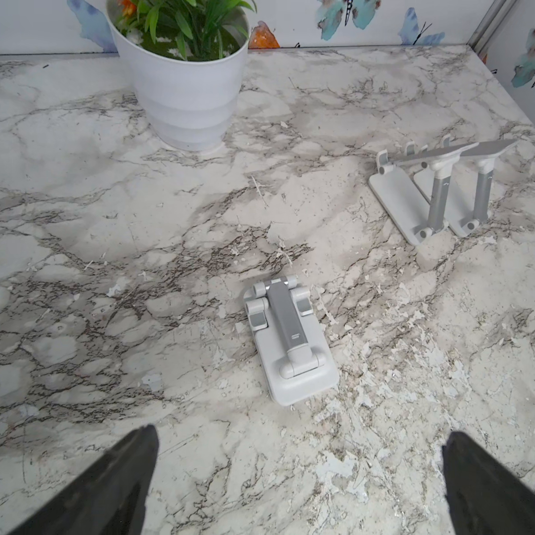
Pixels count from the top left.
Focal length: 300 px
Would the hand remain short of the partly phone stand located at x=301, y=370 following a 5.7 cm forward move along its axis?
Yes.
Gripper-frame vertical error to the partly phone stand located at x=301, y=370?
10.4 cm down.
